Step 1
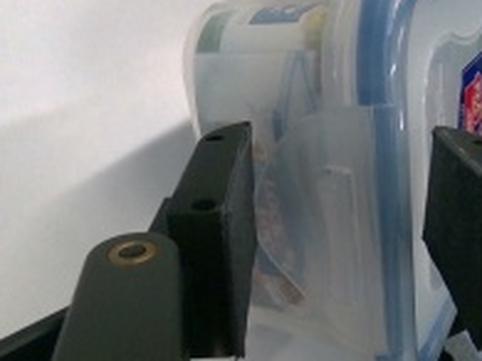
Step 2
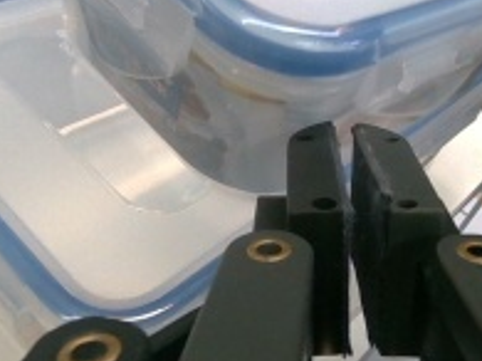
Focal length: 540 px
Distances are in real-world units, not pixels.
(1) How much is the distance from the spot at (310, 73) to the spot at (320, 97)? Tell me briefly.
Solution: About 0.6 centimeters, straight-line.
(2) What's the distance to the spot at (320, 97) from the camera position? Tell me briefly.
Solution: Looks like 11.2 centimeters.
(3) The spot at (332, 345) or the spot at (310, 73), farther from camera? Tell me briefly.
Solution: Probably the spot at (310, 73).
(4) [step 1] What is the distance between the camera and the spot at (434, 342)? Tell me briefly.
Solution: 13.5 centimeters, roughly.
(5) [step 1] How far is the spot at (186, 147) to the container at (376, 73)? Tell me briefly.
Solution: It's about 7.4 centimeters.
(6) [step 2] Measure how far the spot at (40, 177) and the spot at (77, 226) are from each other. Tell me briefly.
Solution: Roughly 1.7 centimeters.
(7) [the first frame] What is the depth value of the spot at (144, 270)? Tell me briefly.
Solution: 7.5 centimeters.
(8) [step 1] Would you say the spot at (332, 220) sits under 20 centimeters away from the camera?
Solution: Yes.
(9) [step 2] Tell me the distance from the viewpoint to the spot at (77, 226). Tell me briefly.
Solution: 12.4 centimeters or so.
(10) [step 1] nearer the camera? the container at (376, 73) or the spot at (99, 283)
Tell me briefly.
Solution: The spot at (99, 283), by the look of it.
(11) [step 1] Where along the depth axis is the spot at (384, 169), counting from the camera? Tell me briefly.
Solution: Depth: 10.6 centimeters.
